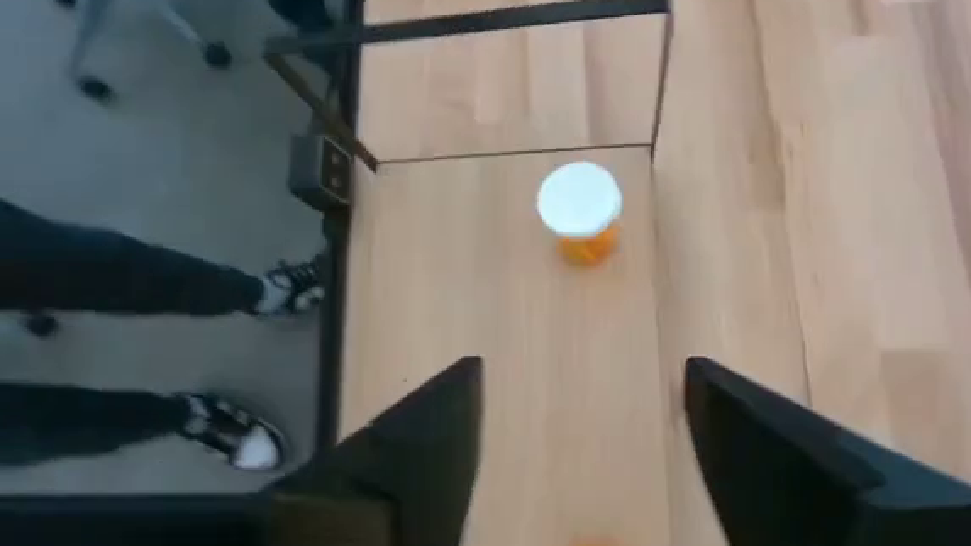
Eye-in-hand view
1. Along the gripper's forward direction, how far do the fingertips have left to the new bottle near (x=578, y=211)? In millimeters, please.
198
